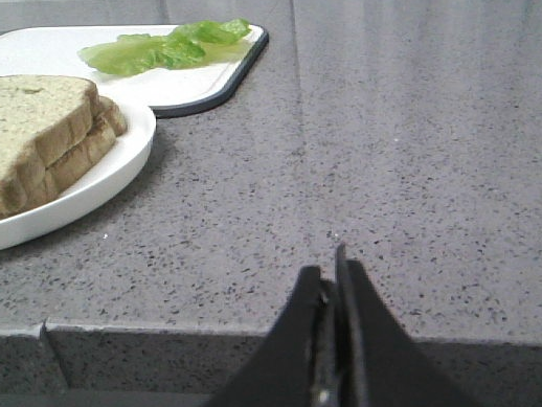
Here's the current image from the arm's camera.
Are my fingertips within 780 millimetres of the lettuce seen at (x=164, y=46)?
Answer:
yes
